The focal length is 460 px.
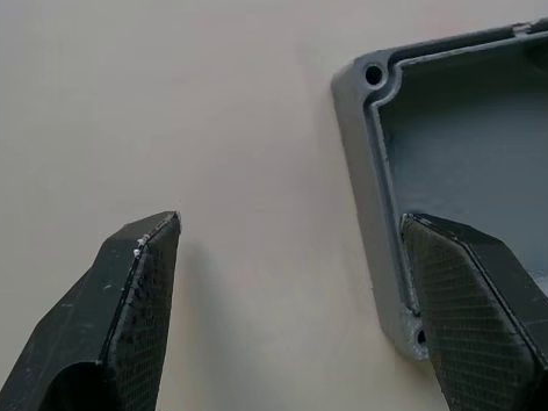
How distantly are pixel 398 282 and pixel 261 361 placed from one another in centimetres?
4.0

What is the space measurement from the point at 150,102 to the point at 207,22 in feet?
0.083

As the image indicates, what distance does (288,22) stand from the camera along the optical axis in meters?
0.118

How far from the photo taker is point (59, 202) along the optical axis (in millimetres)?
109

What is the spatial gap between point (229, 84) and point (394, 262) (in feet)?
0.197

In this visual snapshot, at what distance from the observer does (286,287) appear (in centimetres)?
12.0

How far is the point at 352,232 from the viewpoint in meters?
0.124

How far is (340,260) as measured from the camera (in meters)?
0.123

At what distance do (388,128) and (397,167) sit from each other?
11mm

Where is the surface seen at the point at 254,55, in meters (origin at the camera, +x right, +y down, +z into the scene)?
(-0.005, -0.039, 0.117)

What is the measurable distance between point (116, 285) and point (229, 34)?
0.076 metres

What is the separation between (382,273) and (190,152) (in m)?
0.057

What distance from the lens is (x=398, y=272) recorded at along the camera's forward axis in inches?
3.96

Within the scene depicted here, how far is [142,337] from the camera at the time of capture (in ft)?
0.225

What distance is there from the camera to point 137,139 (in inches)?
4.40

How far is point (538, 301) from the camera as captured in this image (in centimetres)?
6.6

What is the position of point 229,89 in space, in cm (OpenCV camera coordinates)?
(-1.1, -3.0, 11.6)

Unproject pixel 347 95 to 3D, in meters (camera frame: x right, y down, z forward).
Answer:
(0.018, -0.027, 0.111)
